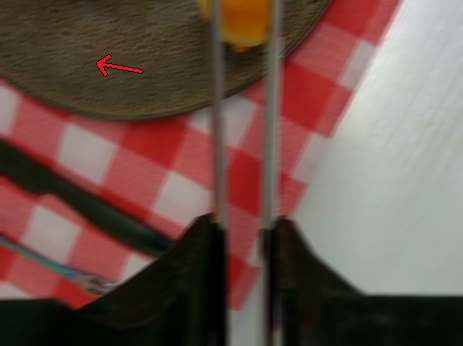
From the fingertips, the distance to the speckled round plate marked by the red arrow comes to 15.0cm.
